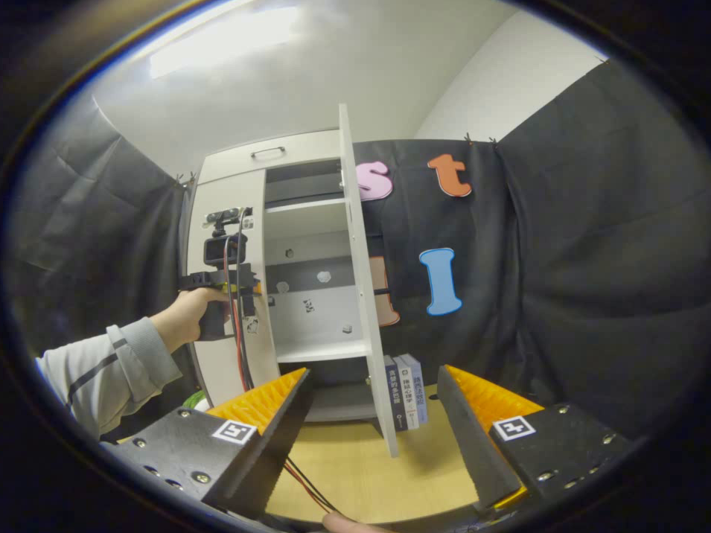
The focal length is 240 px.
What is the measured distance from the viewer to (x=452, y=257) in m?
0.968

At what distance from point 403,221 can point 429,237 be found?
5.24 inches

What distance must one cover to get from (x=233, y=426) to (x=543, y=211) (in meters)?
1.173

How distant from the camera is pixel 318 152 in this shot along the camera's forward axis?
1.711 feet

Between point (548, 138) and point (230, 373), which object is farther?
point (548, 138)

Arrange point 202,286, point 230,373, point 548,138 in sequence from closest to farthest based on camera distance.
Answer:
point 202,286 < point 230,373 < point 548,138

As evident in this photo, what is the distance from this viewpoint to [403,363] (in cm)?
62.5

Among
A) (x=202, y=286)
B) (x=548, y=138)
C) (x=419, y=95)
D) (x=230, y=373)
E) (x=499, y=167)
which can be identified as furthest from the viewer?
(x=419, y=95)

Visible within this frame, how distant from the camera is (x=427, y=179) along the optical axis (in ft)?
3.387

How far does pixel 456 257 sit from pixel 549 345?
0.637m

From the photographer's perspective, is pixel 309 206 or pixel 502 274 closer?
pixel 309 206

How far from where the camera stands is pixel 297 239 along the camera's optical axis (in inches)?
35.54

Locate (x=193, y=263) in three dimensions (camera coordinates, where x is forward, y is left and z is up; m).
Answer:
(0.425, 0.345, 0.009)

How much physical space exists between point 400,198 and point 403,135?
1905 millimetres

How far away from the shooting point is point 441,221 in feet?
3.257

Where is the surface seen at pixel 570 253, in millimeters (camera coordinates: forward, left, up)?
(649, -832, 66)

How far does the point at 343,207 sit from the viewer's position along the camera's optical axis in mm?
702

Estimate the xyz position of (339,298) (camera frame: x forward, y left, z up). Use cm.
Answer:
(87.6, 6.2, -13.6)

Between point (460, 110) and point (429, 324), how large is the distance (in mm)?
1868

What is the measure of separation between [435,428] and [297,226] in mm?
880

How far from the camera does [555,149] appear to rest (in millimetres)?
630

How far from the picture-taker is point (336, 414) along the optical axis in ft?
1.829

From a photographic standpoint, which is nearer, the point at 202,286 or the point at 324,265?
the point at 202,286
